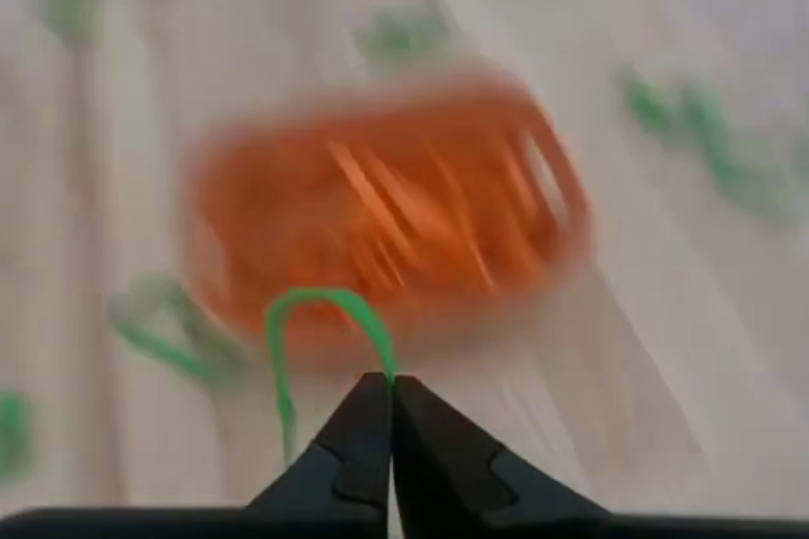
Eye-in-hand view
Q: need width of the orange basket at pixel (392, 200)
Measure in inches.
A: Roughly 4.3 inches.
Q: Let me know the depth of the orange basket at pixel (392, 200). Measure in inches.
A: Depth: 9.4 inches.
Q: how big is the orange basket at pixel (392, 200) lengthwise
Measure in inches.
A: Roughly 6.2 inches.
